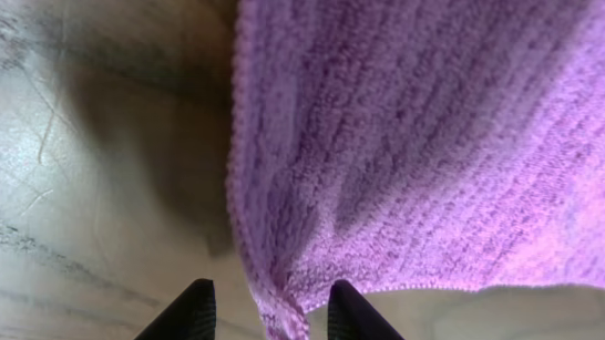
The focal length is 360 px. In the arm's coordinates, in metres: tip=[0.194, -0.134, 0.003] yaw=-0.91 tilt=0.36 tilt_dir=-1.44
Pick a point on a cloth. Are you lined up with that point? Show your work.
Cloth: pixel (424, 160)
Where the gripper would land: (262, 289)
Offset right in the image ≈ 0.051 m
Offset up in the image ≈ 0.028 m
Image right, in the arm's axes = (cos(yaw), sin(yaw)) = (cos(-0.91), sin(-0.91)) = (0.614, -0.790)
Image up, in the arm's axes = (-sin(yaw), cos(yaw)) = (0.790, 0.614)
Move = offset right × image right + offset up × image up = 0.051 × (0.614, -0.790) + 0.028 × (0.790, 0.614) = (0.053, -0.023) m
New position = tip + move = (0.194, -0.134) + (0.053, -0.023) = (0.247, -0.157) m
Length of the move = √(0.053² + (-0.023)²) = 0.058 m
Lined up (within 0.02 m)? 0.058 ≥ 0.02, so no
